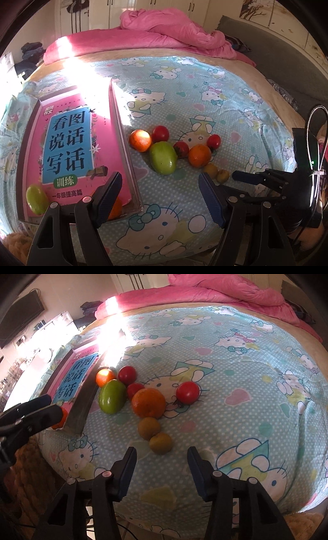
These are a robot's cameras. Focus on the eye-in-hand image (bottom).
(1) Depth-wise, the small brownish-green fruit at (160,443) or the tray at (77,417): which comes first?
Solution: the small brownish-green fruit
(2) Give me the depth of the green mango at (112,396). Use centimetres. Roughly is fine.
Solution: roughly 16 cm
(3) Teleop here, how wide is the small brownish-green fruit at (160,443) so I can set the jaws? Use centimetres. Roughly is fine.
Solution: roughly 2 cm
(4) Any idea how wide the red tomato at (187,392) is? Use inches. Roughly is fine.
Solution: roughly 1 in
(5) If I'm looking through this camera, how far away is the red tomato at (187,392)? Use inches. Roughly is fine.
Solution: roughly 6 in
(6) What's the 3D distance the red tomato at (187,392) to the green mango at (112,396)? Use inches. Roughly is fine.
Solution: roughly 4 in
